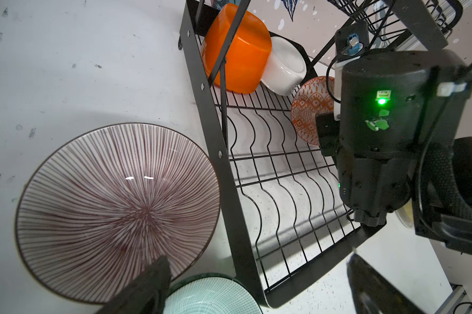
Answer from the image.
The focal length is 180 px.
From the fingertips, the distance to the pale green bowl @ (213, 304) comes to twelve centimetres.
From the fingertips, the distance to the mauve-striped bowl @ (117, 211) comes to thirteen centimetres.
